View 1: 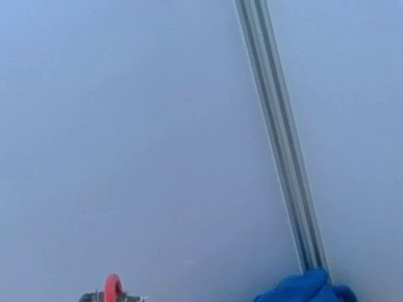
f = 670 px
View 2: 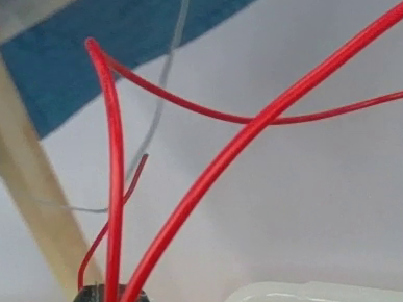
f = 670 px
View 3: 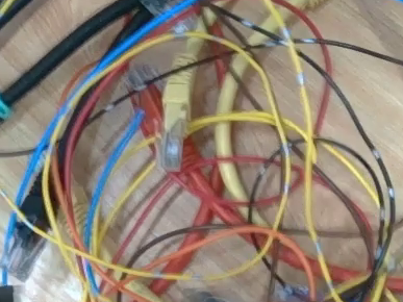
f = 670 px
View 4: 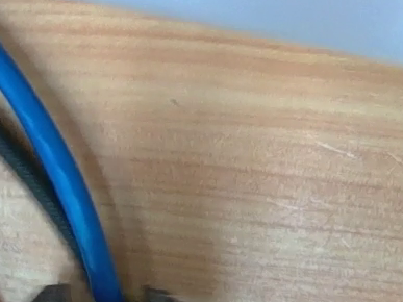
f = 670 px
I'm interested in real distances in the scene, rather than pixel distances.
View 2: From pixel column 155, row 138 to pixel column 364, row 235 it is seventeen centimetres.
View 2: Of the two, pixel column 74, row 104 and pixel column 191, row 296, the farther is pixel column 191, row 296.
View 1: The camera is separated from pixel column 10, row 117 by eighty-three centimetres.
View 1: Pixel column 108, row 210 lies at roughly ninety-two centimetres from the camera.
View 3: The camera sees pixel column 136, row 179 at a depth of twenty-six centimetres.
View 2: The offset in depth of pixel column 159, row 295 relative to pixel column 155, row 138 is twelve centimetres.
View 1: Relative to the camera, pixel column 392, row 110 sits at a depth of ninety centimetres.
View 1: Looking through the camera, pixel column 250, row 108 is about one hundred five centimetres away.
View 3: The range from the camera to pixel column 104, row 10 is twenty-six centimetres.
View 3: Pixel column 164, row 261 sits twenty-five centimetres from the camera.
